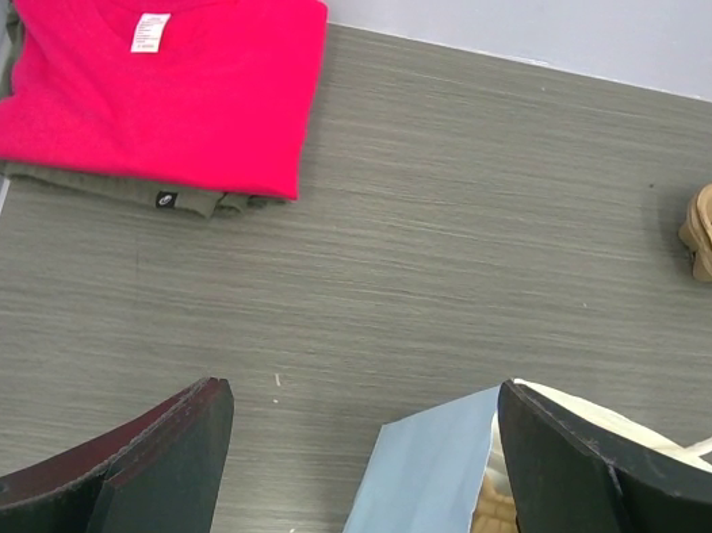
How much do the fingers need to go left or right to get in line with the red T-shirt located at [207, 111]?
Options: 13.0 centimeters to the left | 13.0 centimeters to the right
13.0 centimeters to the left
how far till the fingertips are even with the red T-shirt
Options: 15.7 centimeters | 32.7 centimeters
32.7 centimeters
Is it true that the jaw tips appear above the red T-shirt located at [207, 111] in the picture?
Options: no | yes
no
